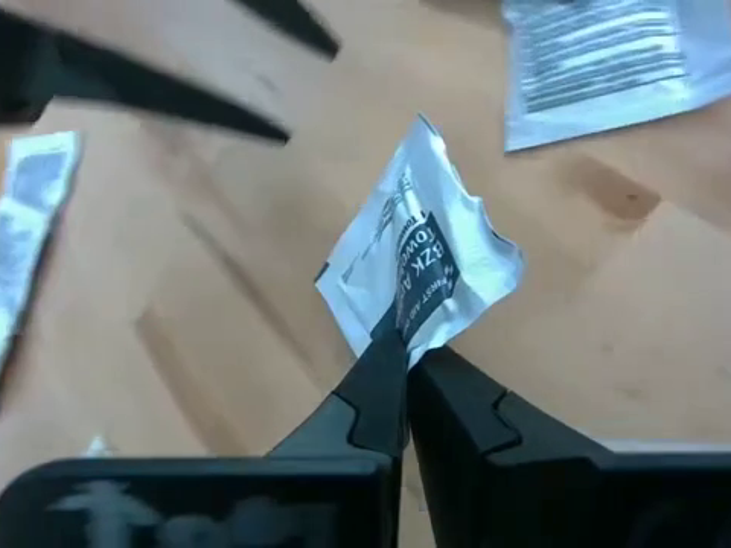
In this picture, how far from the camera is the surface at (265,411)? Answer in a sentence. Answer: From the viewpoint of this photo, the surface at (265,411) is 14.4 cm away.
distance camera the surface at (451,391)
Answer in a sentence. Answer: The range from the camera to the surface at (451,391) is 7.6 cm.
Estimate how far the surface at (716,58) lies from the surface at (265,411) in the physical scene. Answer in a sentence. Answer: A string stretched from the surface at (265,411) to the surface at (716,58) would measure 13.9 cm.
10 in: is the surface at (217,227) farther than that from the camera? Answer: nope
